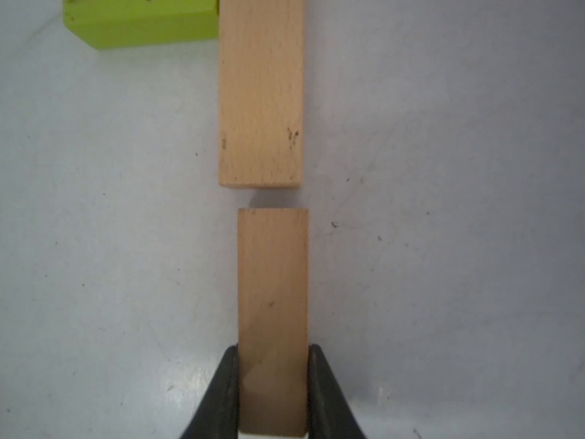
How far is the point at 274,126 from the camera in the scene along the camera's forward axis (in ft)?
0.261

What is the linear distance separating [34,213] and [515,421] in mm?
206

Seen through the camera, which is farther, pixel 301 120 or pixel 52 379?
pixel 52 379

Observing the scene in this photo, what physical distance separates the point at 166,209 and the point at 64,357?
0.081 metres

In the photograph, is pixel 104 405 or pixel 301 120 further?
pixel 104 405

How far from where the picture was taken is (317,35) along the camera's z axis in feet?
0.298

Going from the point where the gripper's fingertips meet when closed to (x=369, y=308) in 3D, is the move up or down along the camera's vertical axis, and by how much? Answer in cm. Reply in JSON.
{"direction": "up", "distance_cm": 2.0}

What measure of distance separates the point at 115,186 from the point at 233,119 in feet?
0.198

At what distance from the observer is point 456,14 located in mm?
89

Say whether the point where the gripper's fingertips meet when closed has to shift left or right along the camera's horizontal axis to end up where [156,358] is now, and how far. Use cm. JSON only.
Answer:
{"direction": "left", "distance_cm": 5.2}

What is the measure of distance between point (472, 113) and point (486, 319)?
6.7cm

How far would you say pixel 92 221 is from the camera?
0.100 metres

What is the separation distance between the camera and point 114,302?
3.96 inches

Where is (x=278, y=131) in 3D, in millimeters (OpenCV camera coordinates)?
(-5, -27, 79)

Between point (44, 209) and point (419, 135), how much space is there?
157mm

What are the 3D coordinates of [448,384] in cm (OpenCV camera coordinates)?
(5.6, 5.6, 9.4)

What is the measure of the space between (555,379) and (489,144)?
0.256 feet

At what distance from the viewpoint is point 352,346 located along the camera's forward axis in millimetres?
96

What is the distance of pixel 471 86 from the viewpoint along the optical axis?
0.293 feet

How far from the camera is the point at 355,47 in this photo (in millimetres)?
90

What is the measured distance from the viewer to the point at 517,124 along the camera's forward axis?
0.292ft

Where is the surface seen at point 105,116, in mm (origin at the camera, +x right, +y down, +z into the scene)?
(-79, -40, 97)

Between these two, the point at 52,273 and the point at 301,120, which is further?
the point at 52,273

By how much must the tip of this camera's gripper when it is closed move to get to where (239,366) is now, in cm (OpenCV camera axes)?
(-1.1, -0.4, -1.3)

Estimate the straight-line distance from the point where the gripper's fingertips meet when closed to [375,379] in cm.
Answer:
3.8
